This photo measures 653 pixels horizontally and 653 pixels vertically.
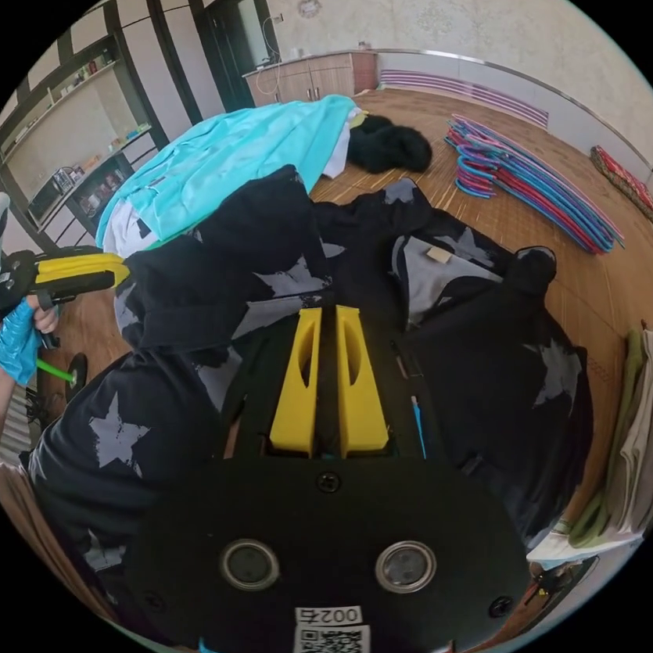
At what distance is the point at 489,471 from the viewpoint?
0.119 metres

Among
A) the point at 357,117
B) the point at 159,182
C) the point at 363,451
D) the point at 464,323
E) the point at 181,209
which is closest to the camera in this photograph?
the point at 363,451

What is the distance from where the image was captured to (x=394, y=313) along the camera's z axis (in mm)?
191

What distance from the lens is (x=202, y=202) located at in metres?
0.263

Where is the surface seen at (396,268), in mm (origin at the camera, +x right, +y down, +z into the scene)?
(66, -54, 196)

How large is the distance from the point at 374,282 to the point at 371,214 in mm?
111

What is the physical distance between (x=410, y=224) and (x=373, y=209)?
0.176 feet

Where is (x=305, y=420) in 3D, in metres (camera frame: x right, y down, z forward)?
(-0.007, 0.030, 0.066)

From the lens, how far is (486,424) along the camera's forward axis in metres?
0.135

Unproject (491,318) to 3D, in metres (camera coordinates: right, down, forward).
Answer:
(0.155, -0.005, 0.171)

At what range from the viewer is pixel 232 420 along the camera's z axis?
0.211ft

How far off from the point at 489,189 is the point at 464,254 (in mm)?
199

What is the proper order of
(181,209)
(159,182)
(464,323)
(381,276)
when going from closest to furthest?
1. (464,323)
2. (381,276)
3. (181,209)
4. (159,182)

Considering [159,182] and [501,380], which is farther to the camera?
[159,182]

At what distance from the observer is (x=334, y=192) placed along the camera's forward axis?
0.320 m

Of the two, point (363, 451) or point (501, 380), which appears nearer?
point (363, 451)

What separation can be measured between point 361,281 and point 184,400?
215mm

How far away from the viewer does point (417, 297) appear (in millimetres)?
206

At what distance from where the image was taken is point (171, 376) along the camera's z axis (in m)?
0.194

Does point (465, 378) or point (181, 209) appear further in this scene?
point (181, 209)

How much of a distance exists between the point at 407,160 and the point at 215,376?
1.476 ft

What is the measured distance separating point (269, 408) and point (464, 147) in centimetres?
41.7

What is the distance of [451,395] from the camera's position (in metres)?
0.152
